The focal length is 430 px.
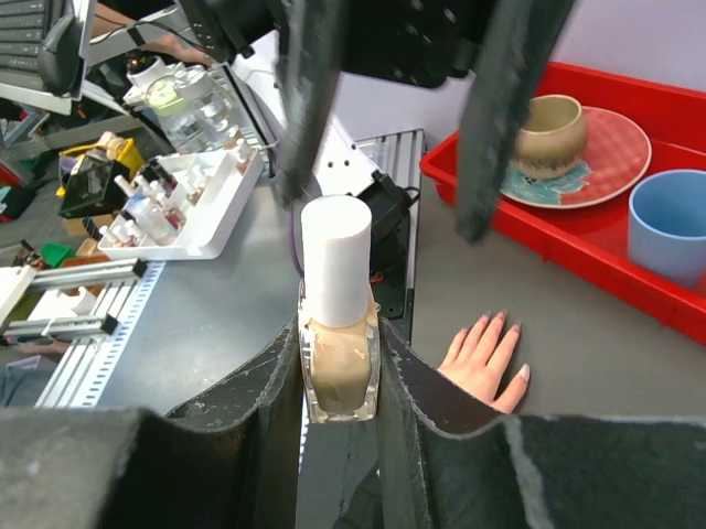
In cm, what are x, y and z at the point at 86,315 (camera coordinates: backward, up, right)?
(-73.4, -8.2, -45.7)

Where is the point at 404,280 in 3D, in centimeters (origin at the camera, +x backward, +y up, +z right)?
(-59.3, -1.7, 7.0)

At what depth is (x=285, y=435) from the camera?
8.7cm

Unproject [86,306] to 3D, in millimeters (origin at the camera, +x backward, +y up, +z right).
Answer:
(-784, -71, -487)

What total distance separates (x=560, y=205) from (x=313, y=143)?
545 millimetres

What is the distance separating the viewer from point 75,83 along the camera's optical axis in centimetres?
54.1

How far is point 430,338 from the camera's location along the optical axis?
534 mm

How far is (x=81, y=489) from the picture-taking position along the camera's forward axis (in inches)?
1.18

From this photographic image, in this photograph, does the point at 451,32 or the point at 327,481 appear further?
the point at 327,481

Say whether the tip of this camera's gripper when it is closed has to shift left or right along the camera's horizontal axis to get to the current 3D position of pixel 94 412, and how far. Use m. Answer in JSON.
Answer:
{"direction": "left", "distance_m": 0.017}

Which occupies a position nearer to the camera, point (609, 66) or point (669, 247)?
point (669, 247)

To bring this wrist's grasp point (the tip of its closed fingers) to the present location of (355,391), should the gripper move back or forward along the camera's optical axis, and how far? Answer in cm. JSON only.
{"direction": "back", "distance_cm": 3.8}

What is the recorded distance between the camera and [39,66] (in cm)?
54.4

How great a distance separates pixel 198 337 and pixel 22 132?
12.157 feet

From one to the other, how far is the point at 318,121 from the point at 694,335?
491 mm

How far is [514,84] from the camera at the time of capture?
0.10 meters

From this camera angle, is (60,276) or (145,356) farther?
(60,276)

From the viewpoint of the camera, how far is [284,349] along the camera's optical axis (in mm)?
112

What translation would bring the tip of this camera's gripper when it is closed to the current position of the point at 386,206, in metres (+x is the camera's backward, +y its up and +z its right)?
(-0.369, 0.094, 0.044)

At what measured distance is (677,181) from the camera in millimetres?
413

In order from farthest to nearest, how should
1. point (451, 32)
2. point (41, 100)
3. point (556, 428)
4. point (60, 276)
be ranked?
point (60, 276) > point (41, 100) > point (451, 32) > point (556, 428)

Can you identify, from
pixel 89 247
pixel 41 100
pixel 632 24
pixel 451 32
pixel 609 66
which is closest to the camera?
pixel 451 32

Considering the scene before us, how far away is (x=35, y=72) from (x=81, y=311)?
1.311 ft

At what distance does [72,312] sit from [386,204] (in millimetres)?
629

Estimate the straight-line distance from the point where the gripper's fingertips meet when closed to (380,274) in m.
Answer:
0.46

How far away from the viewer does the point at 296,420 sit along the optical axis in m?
0.10

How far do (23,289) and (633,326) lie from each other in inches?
40.31
